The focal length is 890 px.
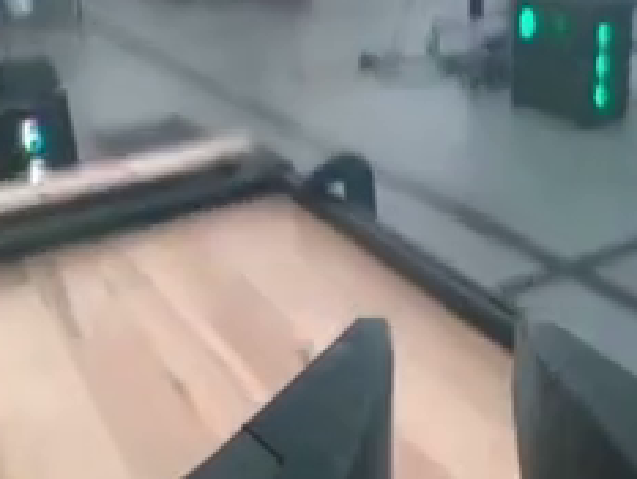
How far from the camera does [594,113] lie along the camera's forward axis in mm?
3602

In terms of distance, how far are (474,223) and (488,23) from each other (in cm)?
197.3

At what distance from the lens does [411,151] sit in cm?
353.5

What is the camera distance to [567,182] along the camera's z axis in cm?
315.9

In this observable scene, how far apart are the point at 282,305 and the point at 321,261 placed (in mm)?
75

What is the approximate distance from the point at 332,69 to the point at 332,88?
0.853 feet

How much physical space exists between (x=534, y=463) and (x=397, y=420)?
1.398ft

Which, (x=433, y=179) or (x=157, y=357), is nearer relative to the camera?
(x=157, y=357)

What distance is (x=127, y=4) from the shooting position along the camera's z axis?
15.585 ft

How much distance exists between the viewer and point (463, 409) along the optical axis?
0.52 meters

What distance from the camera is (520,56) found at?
12.301 ft

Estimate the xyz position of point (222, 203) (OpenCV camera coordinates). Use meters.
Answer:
(-0.088, -0.034, 0.830)

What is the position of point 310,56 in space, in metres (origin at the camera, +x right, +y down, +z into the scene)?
(-0.037, -0.942, 4.527)

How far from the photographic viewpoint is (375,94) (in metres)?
4.17

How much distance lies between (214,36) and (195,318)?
4280mm

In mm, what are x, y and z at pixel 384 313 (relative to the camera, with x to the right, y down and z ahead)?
(47, 52, 625)

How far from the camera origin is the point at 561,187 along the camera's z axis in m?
3.11

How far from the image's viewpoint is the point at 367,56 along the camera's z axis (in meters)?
4.56

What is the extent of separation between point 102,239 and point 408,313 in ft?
0.99
